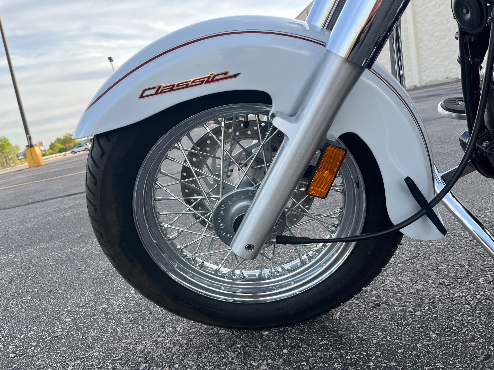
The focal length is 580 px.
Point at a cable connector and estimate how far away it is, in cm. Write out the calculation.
Location: (292, 240)
Edge pixels: (276, 239), (309, 240)
Size in pixels = √((309 - 276)² + (240 - 239)²) = 33 px
Actual size ≈ 6.6 cm
Distance from the camera = focal length · actual size / size in pixels = 580 · 6.6 / 33 = 116.0 cm
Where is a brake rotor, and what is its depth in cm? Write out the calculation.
Location: (230, 168)
Edge pixels: (183, 166), (308, 178)
Size in pixels = √((308 - 183)² + (178 - 166)²) = 126 px
Actual size ≈ 28.3 cm
Distance from the camera = focal length · actual size / size in pixels = 580 · 28.3 / 126 = 130.3 cm
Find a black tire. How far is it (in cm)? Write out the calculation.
Location: (179, 299)
Edge pixels: (86, 188), (375, 275)
Size in pixels = √((375 - 86)² + (275 - 188)²) = 302 px
Actual size ≈ 59.6 cm
Distance from the camera = focal length · actual size / size in pixels = 580 · 59.6 / 302 = 114.5 cm
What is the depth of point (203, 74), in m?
1.053
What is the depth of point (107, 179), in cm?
109.9
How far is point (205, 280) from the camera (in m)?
1.224
